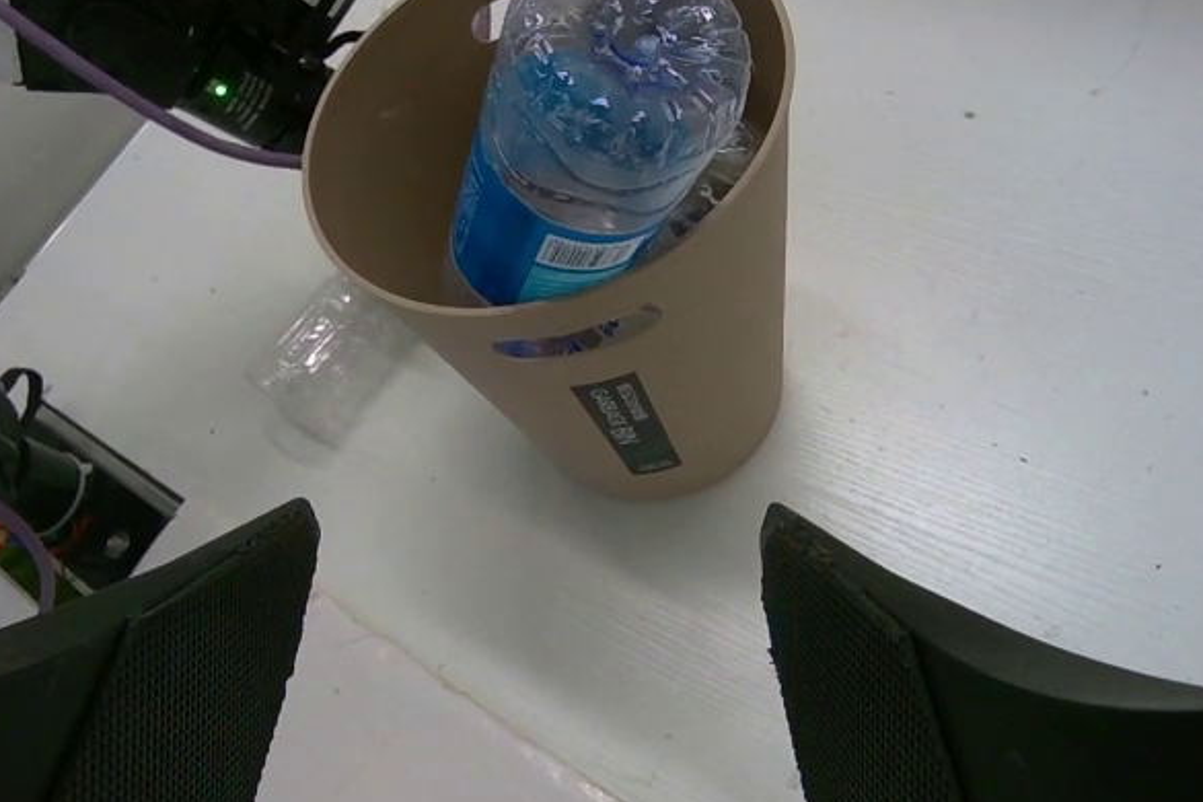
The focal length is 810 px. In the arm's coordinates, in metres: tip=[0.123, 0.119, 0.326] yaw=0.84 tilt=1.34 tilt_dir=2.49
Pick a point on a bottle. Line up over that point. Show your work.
Bottle: at (617, 87)
Where the gripper would land: (733, 707)
Error right in the picture ≈ 0.017 m, ignoring height (the point only appears left of the landing spot because of the viewpoint)
Error up in the picture ≈ 0.109 m
Picture right, in the arm's axes = (cos(yaw), sin(yaw)) = (cos(0.84), sin(0.84)) = (0.667, 0.745)
Picture up, in the arm's axes = (-sin(yaw), cos(yaw)) = (-0.745, 0.667)
Move = error right * picture right + error up * picture up = 0.017 * (0.667, 0.745) + 0.109 * (-0.745, 0.667) = (-0.070, 0.085) m
New position = tip + move = (0.123, 0.119) + (-0.070, 0.085) = (0.053, 0.204) m
Distance to move = sqrt((-0.070)^2 + 0.085^2) = 0.110 m
Already lined up (within 0.02 m)? 0.110 >= 0.02, so no
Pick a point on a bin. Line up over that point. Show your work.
Bin: at (648, 416)
Where the gripper would land: (733, 707)
Error right in the picture ≈ -0.015 m
Error up in the picture ≈ 0.111 m
Picture right, in the arm's axes = (cos(yaw), sin(yaw)) = (cos(0.84), sin(0.84)) = (0.667, 0.745)
Picture up, in the arm's axes = (-sin(yaw), cos(yaw)) = (-0.745, 0.667)
Move = error right * picture right + error up * picture up = -0.015 * (0.667, 0.745) + 0.111 * (-0.745, 0.667) = (-0.093, 0.063) m
New position = tip + move = (0.123, 0.119) + (-0.093, 0.063) = (0.030, 0.182) m
Distance to move = sqrt((-0.093)^2 + 0.063^2) = 0.112 m
Already lined up (within 0.02 m)? 0.112 >= 0.02, so no
